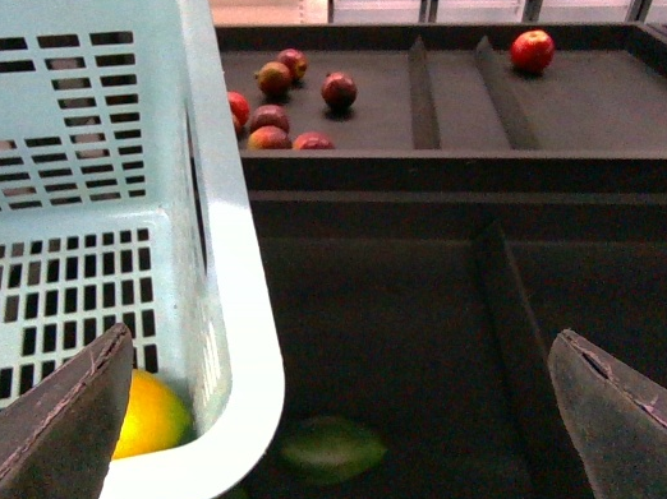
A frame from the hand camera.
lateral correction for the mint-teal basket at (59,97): Left
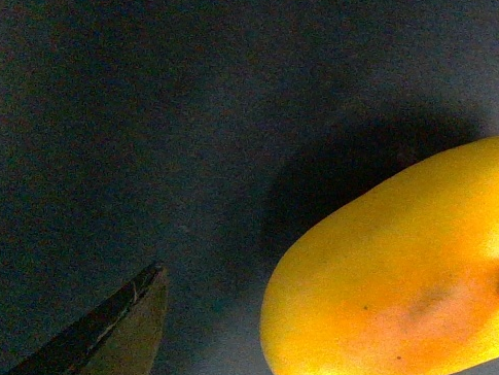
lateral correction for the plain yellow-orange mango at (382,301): Right
